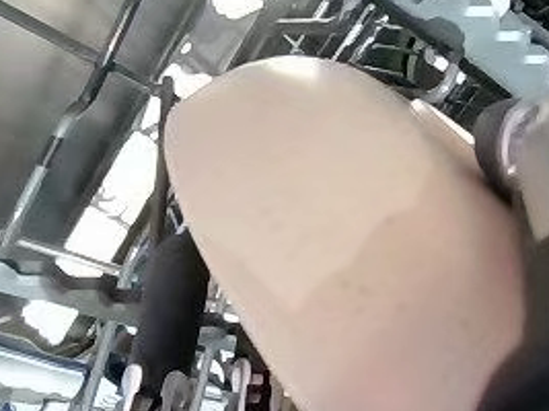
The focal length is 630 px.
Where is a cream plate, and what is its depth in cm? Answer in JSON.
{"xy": [332, 276], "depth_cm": 8.0}
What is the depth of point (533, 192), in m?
0.076
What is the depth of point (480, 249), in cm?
7.7
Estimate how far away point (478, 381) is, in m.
0.068
